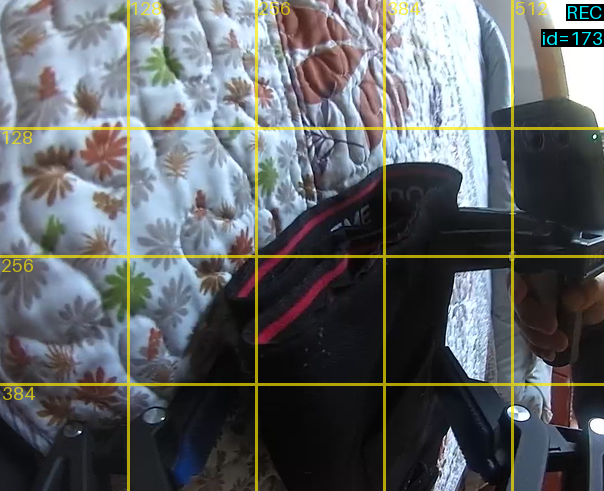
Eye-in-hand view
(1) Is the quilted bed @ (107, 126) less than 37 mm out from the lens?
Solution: No
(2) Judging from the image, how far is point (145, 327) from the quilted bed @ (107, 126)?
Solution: 66 mm
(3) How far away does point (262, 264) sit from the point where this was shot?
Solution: 133 mm
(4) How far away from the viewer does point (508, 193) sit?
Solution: 895 mm
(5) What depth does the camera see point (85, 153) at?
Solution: 73 mm
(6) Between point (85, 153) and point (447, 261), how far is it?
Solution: 155 mm
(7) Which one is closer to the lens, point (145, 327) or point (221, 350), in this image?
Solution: Point (145, 327)
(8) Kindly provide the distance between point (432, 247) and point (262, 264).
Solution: 79 mm
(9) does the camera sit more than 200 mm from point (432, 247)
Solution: No
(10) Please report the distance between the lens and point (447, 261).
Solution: 140 mm
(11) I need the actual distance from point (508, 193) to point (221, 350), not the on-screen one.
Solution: 1096 mm
